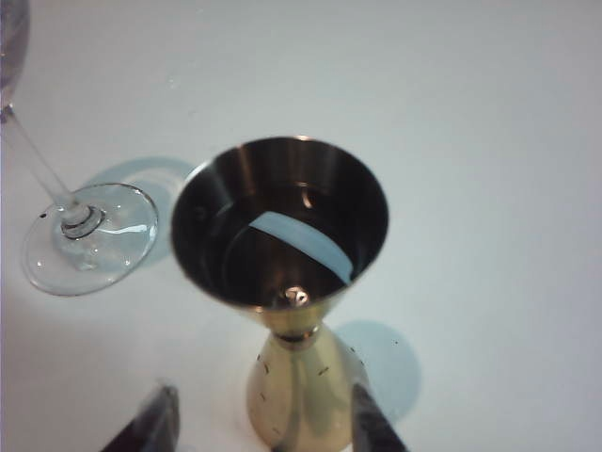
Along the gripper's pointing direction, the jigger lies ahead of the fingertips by three centimetres.
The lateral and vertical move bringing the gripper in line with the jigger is zero centimetres to the right and three centimetres up.
